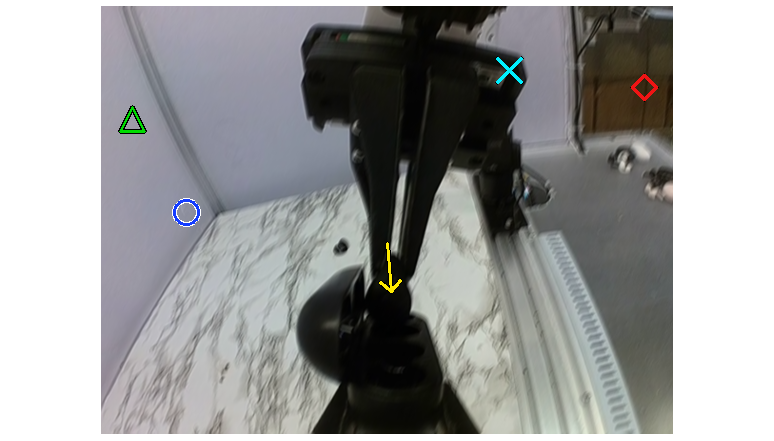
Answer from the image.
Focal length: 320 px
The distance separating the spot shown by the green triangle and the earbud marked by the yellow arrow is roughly 861 mm.
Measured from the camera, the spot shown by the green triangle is 605 mm away.
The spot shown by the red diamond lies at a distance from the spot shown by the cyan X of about 2926 mm.
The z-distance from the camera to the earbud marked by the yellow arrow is 105 mm.
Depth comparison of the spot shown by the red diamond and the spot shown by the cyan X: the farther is the spot shown by the red diamond.
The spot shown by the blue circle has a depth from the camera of 780 mm.
